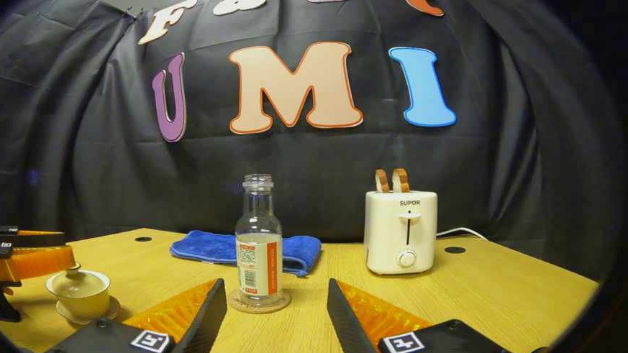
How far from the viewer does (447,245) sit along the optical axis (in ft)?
1.64

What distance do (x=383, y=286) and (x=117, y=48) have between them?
1.56 m

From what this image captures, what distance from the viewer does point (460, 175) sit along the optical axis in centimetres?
54.7

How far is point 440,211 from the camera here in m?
0.56

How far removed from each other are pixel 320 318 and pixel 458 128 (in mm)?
615

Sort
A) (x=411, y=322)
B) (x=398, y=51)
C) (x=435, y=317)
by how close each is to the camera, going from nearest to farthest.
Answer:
(x=411, y=322) < (x=435, y=317) < (x=398, y=51)

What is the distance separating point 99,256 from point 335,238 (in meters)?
0.64

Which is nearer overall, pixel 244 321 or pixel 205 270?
pixel 244 321

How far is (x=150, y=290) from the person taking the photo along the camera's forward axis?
25.3 cm

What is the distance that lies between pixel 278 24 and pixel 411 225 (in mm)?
774

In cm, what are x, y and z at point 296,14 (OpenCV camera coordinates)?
(-3.6, -64.2, 60.4)

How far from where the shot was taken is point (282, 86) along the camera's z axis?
1.970ft

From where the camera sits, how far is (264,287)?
25.5cm

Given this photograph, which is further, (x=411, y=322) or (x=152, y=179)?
(x=152, y=179)

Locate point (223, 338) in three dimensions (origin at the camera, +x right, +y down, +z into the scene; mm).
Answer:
(-93, 205, 179)

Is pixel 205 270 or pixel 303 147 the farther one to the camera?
pixel 303 147

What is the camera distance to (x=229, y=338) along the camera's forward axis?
0.591 ft

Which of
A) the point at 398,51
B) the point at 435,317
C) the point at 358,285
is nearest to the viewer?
the point at 435,317

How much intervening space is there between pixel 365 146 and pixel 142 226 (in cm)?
85.1

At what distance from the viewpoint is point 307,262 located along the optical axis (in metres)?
0.40

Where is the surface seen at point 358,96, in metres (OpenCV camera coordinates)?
(0.126, -0.245, 0.582)

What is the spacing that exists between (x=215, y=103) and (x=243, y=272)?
22.87 inches

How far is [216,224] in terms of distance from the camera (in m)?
0.66
